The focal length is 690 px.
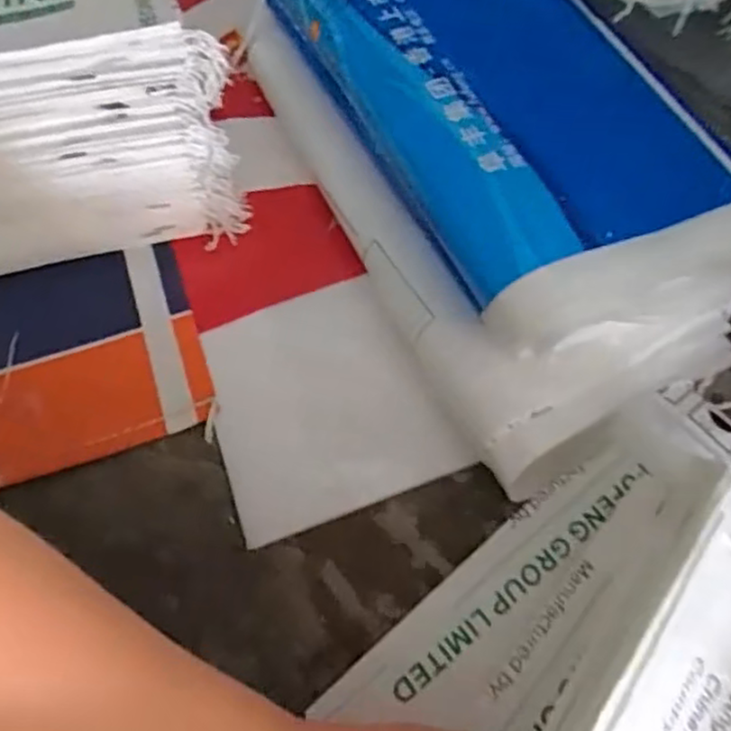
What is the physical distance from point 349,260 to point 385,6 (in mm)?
242

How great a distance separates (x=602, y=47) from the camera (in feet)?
1.950

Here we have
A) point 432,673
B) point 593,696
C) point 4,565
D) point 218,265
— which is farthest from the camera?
point 218,265

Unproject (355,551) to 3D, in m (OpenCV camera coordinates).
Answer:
(-0.007, 0.141, 0.538)

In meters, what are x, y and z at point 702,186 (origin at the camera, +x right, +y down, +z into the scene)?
(0.297, -0.158, 0.589)

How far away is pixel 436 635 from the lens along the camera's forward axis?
1.635 feet

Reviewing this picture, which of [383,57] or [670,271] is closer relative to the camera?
[670,271]

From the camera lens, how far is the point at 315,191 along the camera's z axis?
2.352ft

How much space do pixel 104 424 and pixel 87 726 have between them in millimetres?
323

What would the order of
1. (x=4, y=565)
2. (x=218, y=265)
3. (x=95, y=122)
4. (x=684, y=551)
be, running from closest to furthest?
(x=4, y=565), (x=684, y=551), (x=95, y=122), (x=218, y=265)

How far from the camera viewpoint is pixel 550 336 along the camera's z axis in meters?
0.476

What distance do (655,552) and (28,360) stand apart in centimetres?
53.6

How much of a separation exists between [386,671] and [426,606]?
52 millimetres

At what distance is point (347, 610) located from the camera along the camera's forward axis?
0.516 metres

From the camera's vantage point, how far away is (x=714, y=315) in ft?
1.879

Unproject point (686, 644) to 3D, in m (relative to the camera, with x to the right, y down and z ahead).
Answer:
(0.203, 0.176, 0.445)

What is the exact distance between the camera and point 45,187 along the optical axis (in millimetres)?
616

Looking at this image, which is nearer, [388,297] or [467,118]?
[467,118]

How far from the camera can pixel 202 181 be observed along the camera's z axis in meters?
0.664

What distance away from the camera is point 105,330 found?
2.112ft

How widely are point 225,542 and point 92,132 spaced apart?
1.249 ft

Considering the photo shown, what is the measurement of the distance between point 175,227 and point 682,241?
462 millimetres

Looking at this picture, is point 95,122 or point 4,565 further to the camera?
point 95,122
